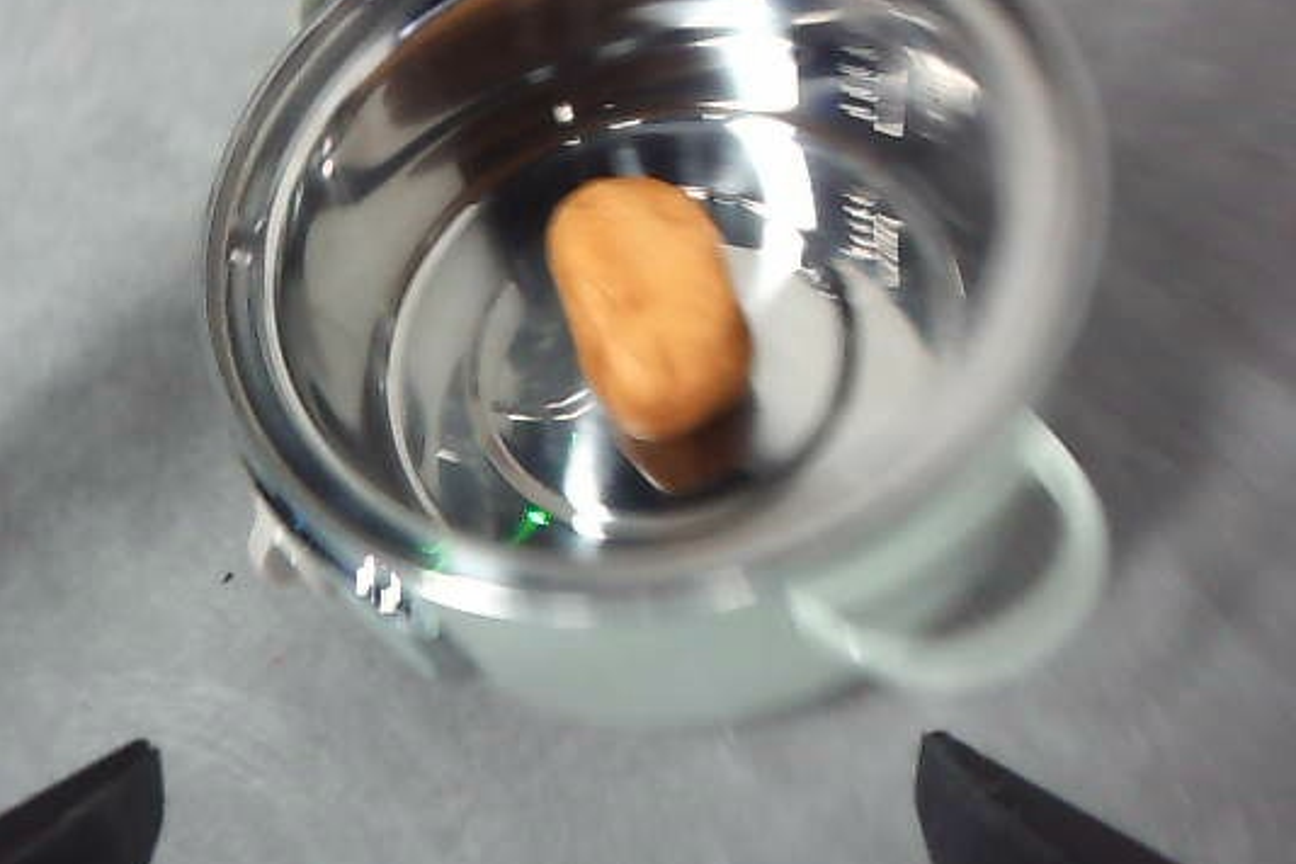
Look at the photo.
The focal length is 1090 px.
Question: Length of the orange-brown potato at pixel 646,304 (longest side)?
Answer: 84mm

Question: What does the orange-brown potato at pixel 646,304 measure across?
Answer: 49mm

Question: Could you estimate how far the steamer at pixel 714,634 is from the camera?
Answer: 257mm

